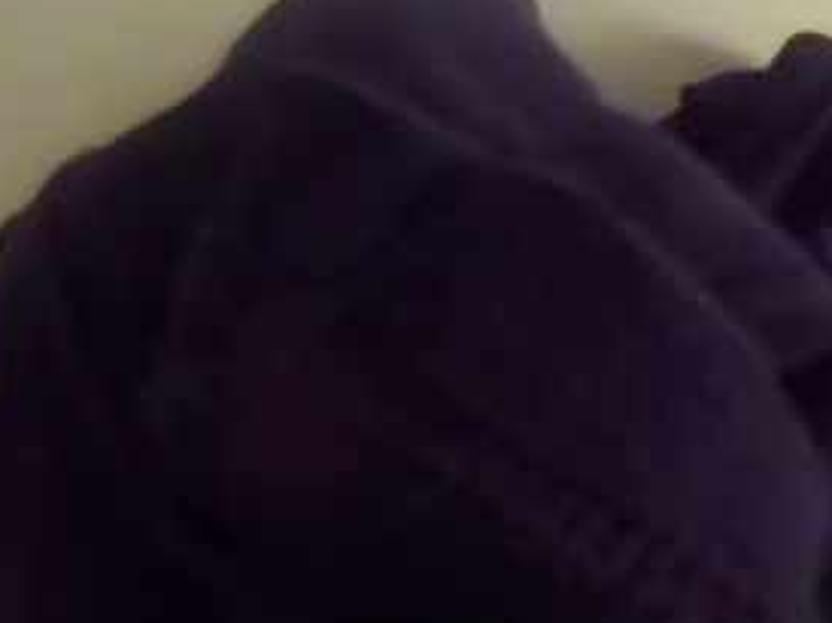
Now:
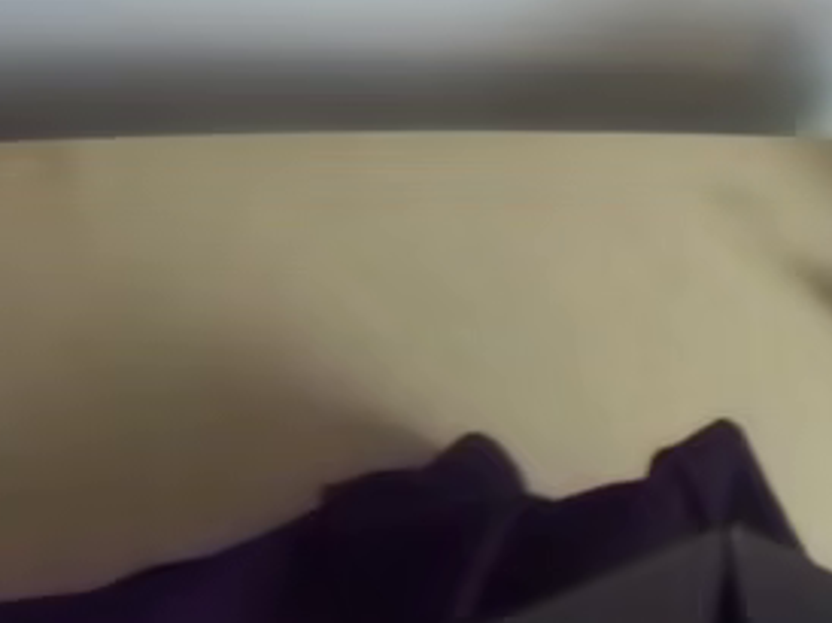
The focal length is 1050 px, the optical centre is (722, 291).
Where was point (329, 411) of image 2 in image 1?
[650, 36]
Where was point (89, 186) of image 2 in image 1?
out of view
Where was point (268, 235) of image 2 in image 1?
out of view
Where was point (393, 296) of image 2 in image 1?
out of view
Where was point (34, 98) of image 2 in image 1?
out of view
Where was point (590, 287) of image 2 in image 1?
out of view
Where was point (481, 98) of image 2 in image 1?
out of view
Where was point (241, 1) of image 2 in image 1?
out of view
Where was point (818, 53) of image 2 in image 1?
out of view
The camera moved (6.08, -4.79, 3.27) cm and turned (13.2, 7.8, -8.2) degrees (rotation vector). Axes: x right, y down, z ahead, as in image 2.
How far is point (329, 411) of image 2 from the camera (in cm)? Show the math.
Same point in image 1: (650, 36)
Lens distortion: too large to triangulate
Estimated depth ≈ 32.1 cm
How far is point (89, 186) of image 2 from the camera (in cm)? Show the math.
Same point in image 1: out of view, so can't triangulate
Estimated depth ≈ 31.4 cm
